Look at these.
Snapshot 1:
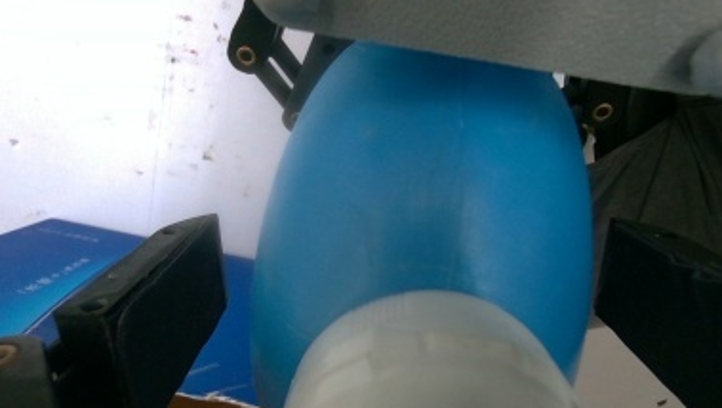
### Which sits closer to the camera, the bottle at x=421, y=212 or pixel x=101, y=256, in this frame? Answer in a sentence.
Out of the bottle at x=421, y=212 and pixel x=101, y=256, closest to the camera is the bottle at x=421, y=212.

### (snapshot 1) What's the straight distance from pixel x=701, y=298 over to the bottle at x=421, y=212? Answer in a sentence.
The Euclidean distance from pixel x=701, y=298 to the bottle at x=421, y=212 measures 5.0 centimeters.

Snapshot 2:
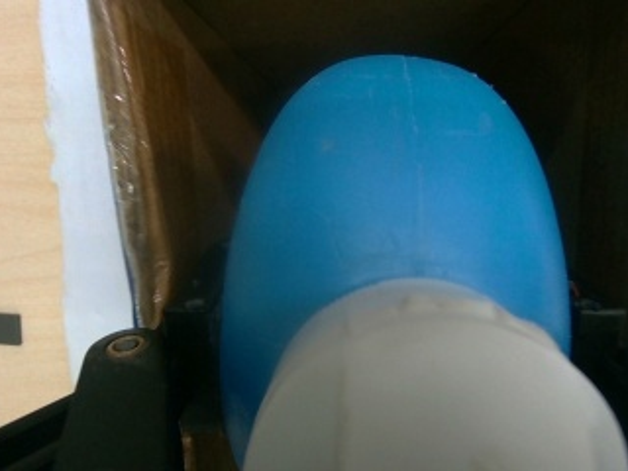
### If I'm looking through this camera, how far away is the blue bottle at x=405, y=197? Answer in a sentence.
The blue bottle at x=405, y=197 sits 7.6 centimeters from the camera.

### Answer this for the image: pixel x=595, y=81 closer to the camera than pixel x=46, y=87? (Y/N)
Y.

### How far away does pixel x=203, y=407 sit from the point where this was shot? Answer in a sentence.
The depth of pixel x=203, y=407 is 9.1 centimeters.

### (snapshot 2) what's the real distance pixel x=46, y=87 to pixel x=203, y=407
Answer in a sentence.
Between pixel x=46, y=87 and pixel x=203, y=407, the distance is 25.2 centimeters.

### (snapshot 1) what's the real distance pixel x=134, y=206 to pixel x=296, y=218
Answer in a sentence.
distance from pixel x=134, y=206 to pixel x=296, y=218 is roughly 32.4 centimeters

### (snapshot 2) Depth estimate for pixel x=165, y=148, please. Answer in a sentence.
In camera coordinates, pixel x=165, y=148 has a depth of 8.7 centimeters.

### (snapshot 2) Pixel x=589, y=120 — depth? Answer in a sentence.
The distance between the lens and pixel x=589, y=120 is 9.6 centimeters.

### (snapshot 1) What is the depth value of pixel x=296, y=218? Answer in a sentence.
The z-distance from the camera to pixel x=296, y=218 is 7.6 centimeters.

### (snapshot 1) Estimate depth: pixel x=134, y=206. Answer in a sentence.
Measured from the camera, pixel x=134, y=206 is 34.7 centimeters away.

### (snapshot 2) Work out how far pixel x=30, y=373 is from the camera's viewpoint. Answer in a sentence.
The depth of pixel x=30, y=373 is 29.2 centimeters.

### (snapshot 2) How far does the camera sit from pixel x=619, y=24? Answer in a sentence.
Relative to the camera, pixel x=619, y=24 sits at a depth of 8.3 centimeters.

